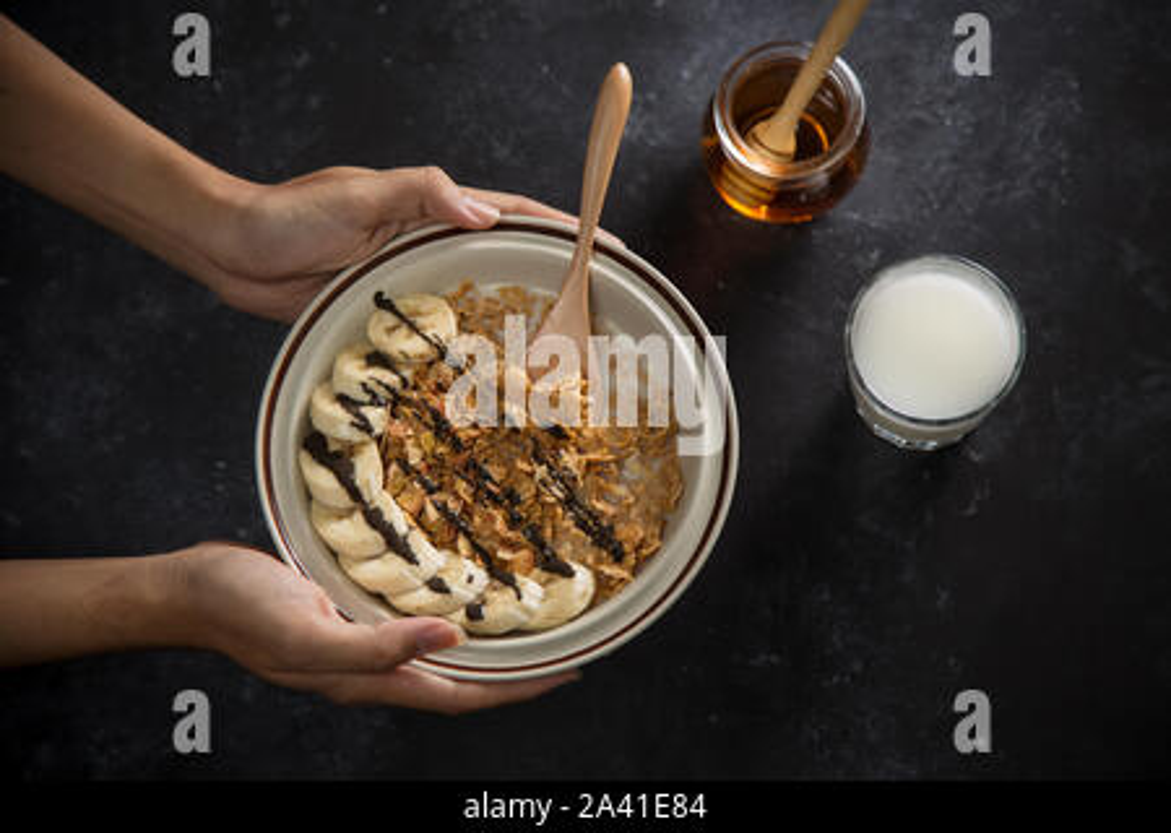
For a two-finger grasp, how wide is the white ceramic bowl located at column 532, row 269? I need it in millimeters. 196mm.
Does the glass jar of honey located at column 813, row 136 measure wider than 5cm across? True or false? True.
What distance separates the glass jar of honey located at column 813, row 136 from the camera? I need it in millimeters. 712mm.
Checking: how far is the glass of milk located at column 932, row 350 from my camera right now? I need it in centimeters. 67.8cm.
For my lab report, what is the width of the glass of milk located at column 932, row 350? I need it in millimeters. 76mm.
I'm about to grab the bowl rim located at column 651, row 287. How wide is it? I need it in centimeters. 19.9cm.
